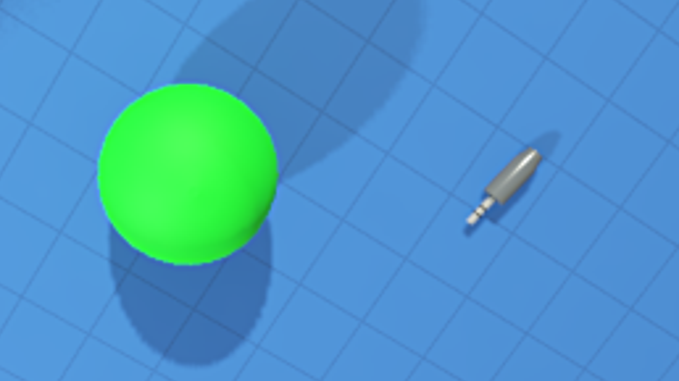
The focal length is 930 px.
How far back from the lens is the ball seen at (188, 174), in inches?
12.1 inches

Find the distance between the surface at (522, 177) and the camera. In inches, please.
15.5 inches

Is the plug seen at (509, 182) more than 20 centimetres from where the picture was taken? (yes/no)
yes

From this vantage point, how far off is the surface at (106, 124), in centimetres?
36.4 centimetres

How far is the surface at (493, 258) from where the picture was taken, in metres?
0.410 metres

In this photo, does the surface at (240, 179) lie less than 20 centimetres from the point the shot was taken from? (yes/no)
no

